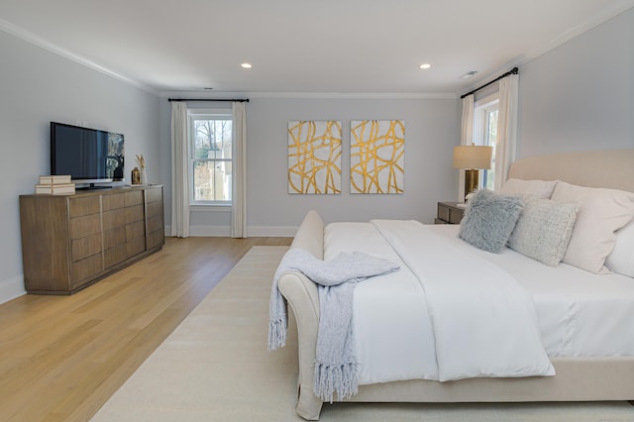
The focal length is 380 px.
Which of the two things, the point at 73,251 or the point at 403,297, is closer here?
the point at 403,297

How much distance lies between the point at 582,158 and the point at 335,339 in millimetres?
2680

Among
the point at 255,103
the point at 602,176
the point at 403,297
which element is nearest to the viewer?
the point at 403,297

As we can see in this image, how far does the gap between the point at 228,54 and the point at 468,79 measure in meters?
3.31

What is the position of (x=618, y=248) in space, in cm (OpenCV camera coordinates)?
(175, 22, 223)

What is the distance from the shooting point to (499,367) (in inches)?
69.2

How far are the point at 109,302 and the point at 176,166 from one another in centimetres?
356

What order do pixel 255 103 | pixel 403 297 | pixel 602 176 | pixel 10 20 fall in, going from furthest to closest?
pixel 255 103, pixel 10 20, pixel 602 176, pixel 403 297

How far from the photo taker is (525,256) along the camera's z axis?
261cm

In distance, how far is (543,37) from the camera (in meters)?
3.65

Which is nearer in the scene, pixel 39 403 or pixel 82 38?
pixel 39 403

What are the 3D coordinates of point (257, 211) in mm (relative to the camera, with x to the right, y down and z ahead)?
(-1050, 9, 6734)

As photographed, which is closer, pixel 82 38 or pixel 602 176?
pixel 602 176

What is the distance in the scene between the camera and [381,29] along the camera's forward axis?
3475mm

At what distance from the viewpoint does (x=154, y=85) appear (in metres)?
6.07

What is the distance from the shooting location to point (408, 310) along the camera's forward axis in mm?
1783

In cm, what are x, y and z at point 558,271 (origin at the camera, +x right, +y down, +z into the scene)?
(139, 35, 222)

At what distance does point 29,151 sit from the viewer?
147 inches

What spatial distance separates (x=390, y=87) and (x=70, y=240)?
4.74 metres

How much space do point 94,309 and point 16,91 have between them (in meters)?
2.16

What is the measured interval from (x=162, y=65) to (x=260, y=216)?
9.42ft

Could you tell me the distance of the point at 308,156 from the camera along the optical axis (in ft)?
21.5

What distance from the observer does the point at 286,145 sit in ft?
21.6
